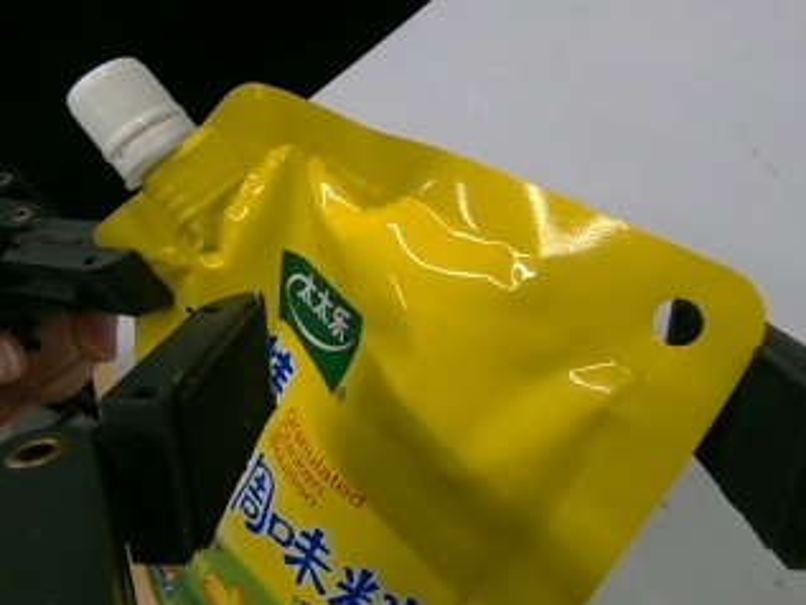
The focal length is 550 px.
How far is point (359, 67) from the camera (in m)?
0.456
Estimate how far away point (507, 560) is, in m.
0.101
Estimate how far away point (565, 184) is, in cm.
28.5
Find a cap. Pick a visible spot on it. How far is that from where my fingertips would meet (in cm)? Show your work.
Where the fingertips would meet: at (459, 336), depth ~ 11.2 cm
Cap: at (133, 120), depth ~ 12.5 cm
Ahead = object depth - fingertip depth = 12.5 - 11.2 = 1.3 cm
Right of the fingertips ~ -7.3 cm
Down from the fingertips ~ -4.8 cm
Distance = sqrt(ahead**2 + right**2 + down**2) = sqrt(1.3**2 + (-7.3)**2 + (-4.8)**2) = 8.8 cm
